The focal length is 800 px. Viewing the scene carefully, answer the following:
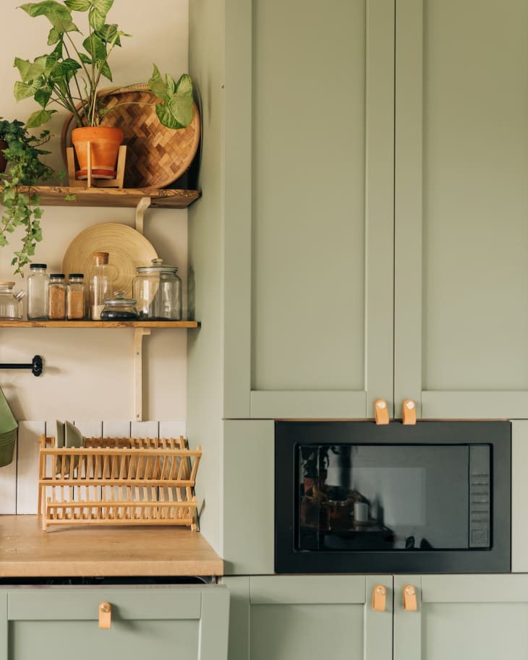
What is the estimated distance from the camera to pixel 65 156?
7.80 feet

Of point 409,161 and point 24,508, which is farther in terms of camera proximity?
point 24,508

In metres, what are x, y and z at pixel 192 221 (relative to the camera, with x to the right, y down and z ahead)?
(-0.22, -0.33, 2.43)

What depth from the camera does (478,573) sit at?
1915 mm

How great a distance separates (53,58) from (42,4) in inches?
5.5

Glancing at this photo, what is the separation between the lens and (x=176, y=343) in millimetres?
2516

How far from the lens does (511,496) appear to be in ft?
6.35

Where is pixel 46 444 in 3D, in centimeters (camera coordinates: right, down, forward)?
(-65, 34, 239)

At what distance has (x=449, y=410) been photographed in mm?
1930

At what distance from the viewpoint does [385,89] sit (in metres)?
1.92

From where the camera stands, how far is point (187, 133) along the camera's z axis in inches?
89.7

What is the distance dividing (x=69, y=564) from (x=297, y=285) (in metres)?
0.83

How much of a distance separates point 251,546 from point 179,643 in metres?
0.27

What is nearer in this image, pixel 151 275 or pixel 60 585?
pixel 60 585

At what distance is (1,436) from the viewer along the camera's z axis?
2307 mm

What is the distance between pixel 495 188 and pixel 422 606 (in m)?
1.03

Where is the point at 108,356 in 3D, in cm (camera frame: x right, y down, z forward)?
(-48, 8, 248)

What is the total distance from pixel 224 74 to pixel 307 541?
1.12 meters

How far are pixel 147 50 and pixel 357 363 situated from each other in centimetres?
125

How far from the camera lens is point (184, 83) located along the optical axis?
7.04 ft
